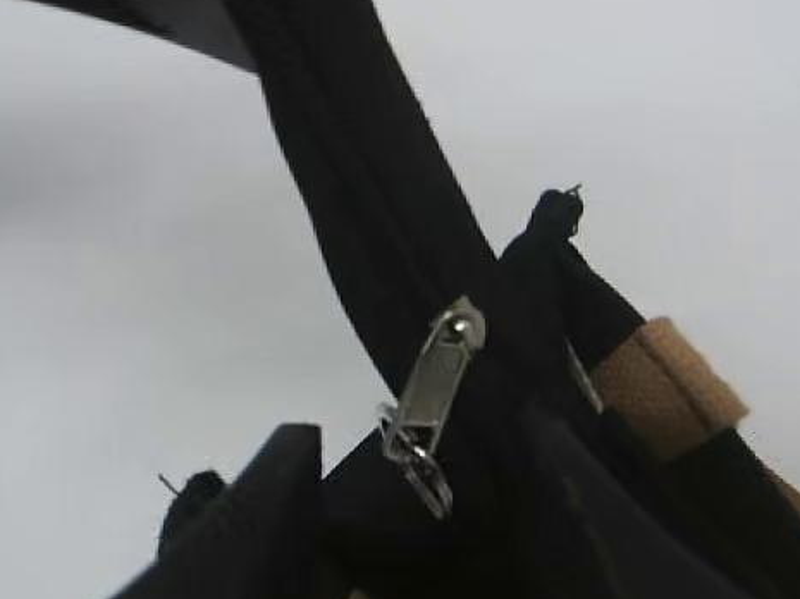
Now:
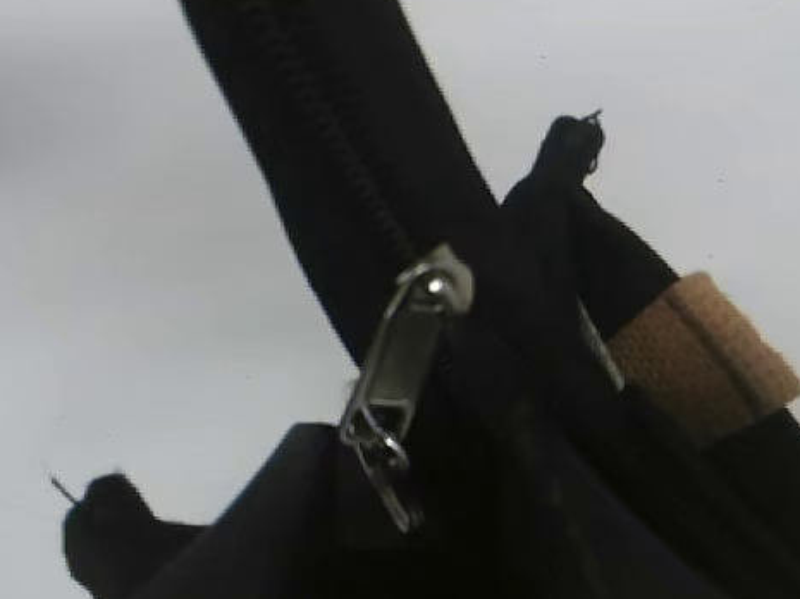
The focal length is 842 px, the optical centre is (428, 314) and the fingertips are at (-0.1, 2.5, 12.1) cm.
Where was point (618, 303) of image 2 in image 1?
[597, 342]
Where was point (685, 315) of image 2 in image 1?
[650, 352]
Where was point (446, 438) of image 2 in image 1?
[462, 449]
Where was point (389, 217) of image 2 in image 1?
[420, 275]
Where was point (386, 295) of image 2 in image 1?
[421, 336]
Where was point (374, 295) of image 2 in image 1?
[408, 335]
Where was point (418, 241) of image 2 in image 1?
[444, 293]
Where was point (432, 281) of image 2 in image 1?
[457, 323]
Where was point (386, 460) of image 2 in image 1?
[422, 470]
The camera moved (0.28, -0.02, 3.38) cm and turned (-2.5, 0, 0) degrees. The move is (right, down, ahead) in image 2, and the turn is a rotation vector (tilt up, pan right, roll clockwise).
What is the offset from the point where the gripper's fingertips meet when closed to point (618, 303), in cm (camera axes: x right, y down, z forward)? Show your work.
In image 1: (597, 342)
Lens distortion: small
Corrected for the turn = (597, 342) rotated by (2.5, 0, 0) degrees = (597, 305)
Shift in x = 597 − 618 = -21 px
Pixels from centre = 597 − 428 = 169 px
Depth = (focal length × move right − pixels from centre × move ahead) / shift = (842 × 0.28 − 169 × 3.38) / (-21) = (235.76 − 571.22) / (-21) = -335.46 / (-21) = 16.0 cm
Right of the camera = (x − centre x) × depth / focal length = (618 − 428) × 16.0 / 842 = 3.6 cm
Down from the camera = (y − centre y) × depth / focal length = (303 − 314) × 16.0 / 842 = -0.2 cm
From the fingertips = (right, down, depth) − fingertips = (3.6, -0.2, 16.0) − (-0.1, 2.5, 12.1) = (3.7, -2.7, 3.9) cm
If I closed now, would that point be between the fingertips? no
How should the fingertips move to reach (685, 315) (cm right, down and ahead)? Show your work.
In image 1: (650, 352)
Lens distortion: small
Corrected for the turn = (650, 352) rotated by (2.5, 0, 0) degrees = (650, 315)
Shift in x = 650 − 685 = -35 px
Pixels from centre = 650 − 428 = 222 px
Depth = (focal length × move right − pixels from centre × move ahead) / shift = (842 × 0.28 − 222 × 3.38) / (-35) = (235.76 − 750.36) / (-35) = -514.6 / (-35) = 14.7 cm
Right of the camera = (x − centre x) × depth / focal length = (685 − 428) × 14.7 / 842 = 4.5 cm
Down from the camera = (y − centre y) × depth / focal length = (315 − 314) × 14.7 / 842 = 0.0 cm
From the fingertips = (right, down, depth) − fingertips = (4.5, 0.0, 14.7) − (-0.1, 2.5, 12.1) = (4.6, -2.5, 2.6) cm
If I closed now, would that point be between the fingertips? no
